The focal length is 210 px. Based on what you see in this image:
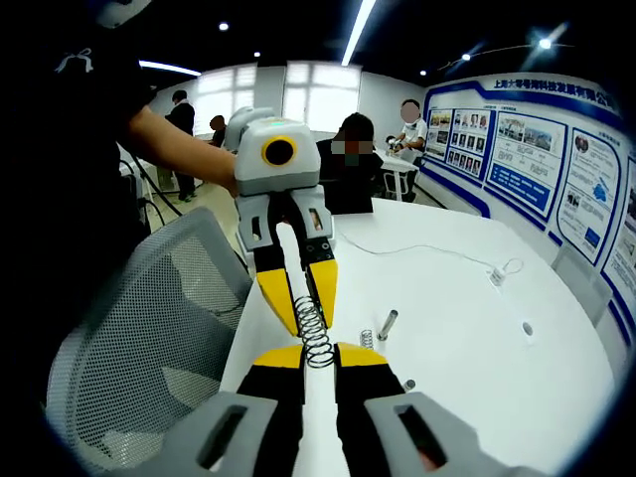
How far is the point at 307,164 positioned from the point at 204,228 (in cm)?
21.6

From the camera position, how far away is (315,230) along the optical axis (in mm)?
169

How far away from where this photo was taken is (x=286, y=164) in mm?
163

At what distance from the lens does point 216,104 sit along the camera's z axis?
353.8 cm

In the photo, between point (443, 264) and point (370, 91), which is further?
point (370, 91)

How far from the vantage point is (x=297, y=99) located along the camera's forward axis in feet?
12.00

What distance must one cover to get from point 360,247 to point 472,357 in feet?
1.15

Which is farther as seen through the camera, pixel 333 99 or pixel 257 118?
pixel 333 99

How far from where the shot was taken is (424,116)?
3567 mm

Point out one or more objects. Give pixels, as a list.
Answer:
- grey mesh chair (150, 329)

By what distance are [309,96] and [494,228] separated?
14.274 feet

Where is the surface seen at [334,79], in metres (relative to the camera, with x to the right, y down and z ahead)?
(0.278, -3.522, 3.403)

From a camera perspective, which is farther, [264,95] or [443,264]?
[264,95]

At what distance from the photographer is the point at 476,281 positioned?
16.24 inches

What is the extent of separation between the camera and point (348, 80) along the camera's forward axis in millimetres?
3406

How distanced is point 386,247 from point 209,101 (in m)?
5.25

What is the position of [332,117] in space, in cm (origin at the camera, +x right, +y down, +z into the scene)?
(23.8, -275.1, 387.7)

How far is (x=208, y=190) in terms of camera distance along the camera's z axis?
124.95 inches
